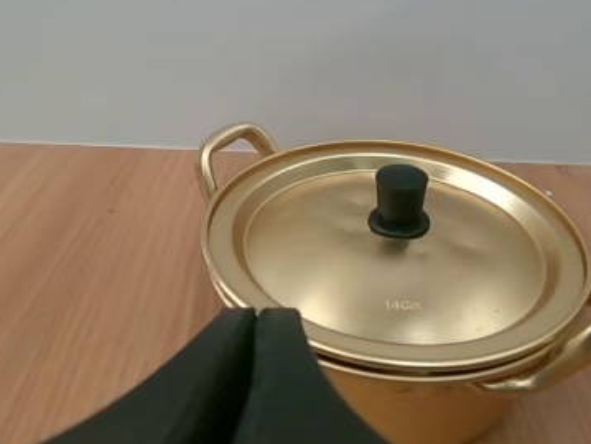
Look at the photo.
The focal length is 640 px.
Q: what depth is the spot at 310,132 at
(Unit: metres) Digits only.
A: 0.494
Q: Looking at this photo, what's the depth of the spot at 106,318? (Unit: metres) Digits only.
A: 0.342
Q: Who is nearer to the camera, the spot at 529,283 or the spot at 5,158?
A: spot at 529,283
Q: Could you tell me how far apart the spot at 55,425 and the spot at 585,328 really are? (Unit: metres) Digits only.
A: 0.219
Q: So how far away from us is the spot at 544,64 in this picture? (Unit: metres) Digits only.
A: 0.453
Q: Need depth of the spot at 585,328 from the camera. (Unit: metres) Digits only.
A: 0.218
